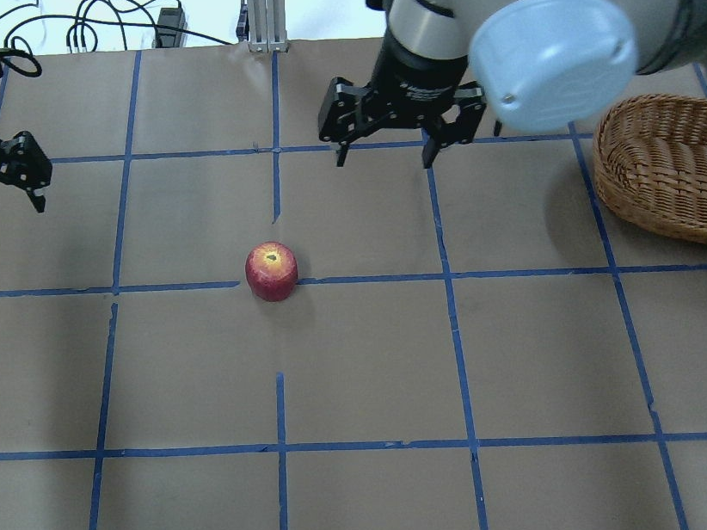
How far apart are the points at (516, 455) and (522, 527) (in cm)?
8.6
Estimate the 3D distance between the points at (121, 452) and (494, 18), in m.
0.67
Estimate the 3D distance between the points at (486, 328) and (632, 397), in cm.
20.3
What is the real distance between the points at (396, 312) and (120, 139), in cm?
53.6
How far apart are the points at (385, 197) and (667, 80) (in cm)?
52.1
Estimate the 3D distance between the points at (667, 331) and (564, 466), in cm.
25.0
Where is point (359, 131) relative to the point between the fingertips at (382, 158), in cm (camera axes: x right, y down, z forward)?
-3.5, -1.1, -6.7
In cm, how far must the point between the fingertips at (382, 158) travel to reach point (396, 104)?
12.7
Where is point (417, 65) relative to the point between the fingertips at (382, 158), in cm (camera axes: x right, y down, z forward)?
-0.3, -3.9, -15.7
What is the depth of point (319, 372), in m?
0.83
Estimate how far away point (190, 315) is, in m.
0.87
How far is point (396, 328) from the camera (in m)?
0.84
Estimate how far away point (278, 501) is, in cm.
76.1
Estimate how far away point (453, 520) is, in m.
0.74
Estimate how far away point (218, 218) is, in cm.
93.9
